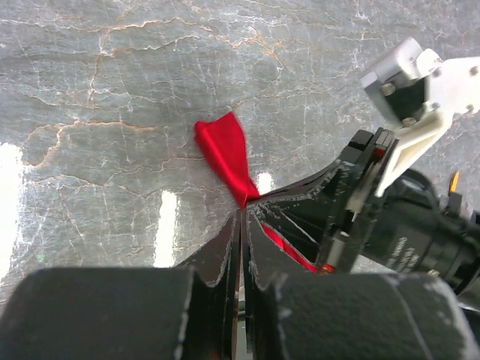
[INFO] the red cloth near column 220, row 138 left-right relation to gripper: left
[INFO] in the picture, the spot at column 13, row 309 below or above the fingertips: below
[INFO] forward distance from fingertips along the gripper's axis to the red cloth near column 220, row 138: 15 centimetres
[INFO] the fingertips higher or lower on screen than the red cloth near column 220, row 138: lower
